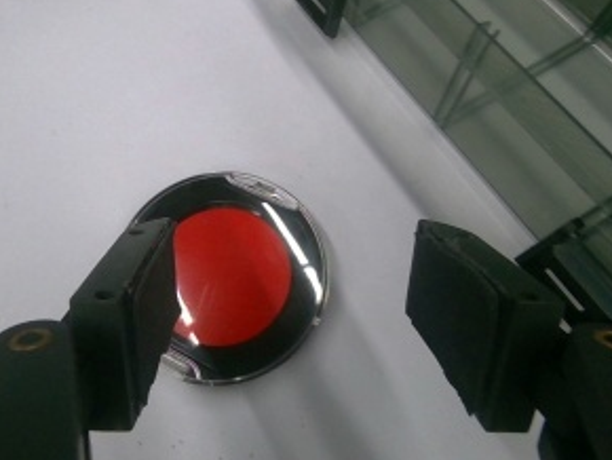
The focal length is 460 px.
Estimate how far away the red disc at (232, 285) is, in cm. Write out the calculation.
True size: about 3.9 cm
Endpoints: (231, 207), (234, 342)
Size in pixels = sqrt((234 - 231)^2 + (342 - 207)^2) = 135 px
Depth = focal length * true size / size in pixels = 460 * 3.9 / 135 = 13.3 cm
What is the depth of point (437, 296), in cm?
8.8
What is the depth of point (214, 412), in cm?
12.5
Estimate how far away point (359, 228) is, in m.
0.138
